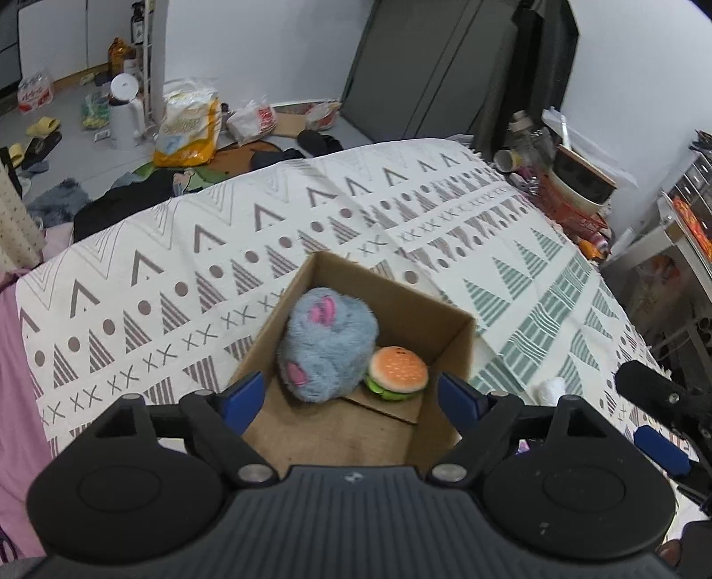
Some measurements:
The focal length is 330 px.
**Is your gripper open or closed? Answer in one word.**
Open

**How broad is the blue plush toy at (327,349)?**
75 mm

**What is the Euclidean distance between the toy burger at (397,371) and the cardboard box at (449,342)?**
56 mm

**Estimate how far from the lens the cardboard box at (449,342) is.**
295 mm

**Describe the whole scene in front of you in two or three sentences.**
An open cardboard box holding a fluffy grey-blue toy with pink patches and a toy burger sits on a surface covered with a white patterned cloth. My black gripper with blue pads is in the foreground. Behind the covered surface, the floor is cluttered with bags, shoes and a white kettle-like container, and more household items are piled on the right.

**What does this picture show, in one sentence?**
It shows a robot gripper in front of an open cardboard box with a fluffy toy and a toy burger inside, on a patterned cloth in a cluttered room.

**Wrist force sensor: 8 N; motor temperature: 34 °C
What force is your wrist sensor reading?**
It reads 8 N.

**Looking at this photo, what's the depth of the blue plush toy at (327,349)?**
250 mm

